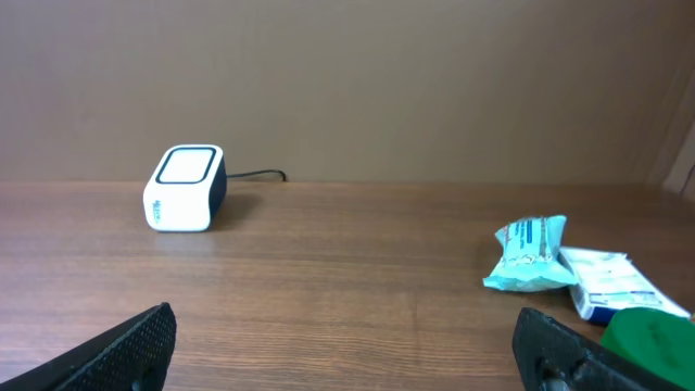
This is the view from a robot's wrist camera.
- Is the gap between the fingertips and the green-lidded jar at pixel (649, 336) smaller than 40cm?
1. No
2. Yes
- 2
